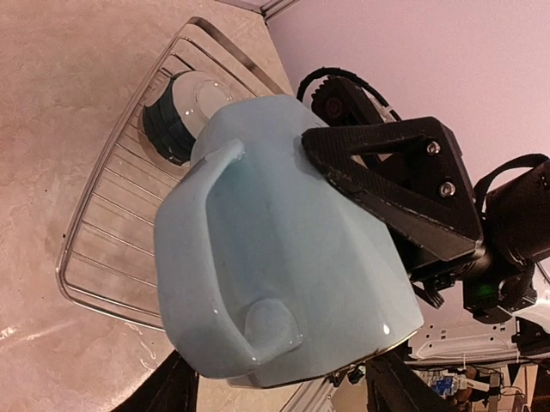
<question>What is the distance that the fingertips are from the rack at column 103, row 232?</question>
<answer>25.2 centimeters</answer>
